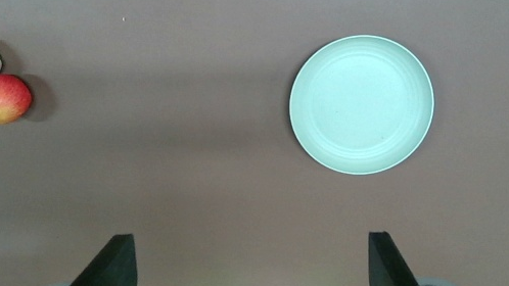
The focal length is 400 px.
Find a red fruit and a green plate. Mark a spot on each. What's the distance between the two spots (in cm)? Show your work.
Red fruit: pixel (0, 100), depth ≈ 60.1 cm
Green plate: pixel (361, 99), depth ≈ 63.2 cm
Gap in the image plane ≈ 55.9 cm
Depth gap = 63.2 - 60.1 = 3.1 cm
Straight-line distance = sqrt(gap in the image plane^2 + depth gap^2) = sqrt(55.9^2 + 3.1^2) = 56.0 cm
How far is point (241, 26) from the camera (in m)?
0.622
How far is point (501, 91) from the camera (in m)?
0.623
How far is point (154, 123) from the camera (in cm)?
66.4
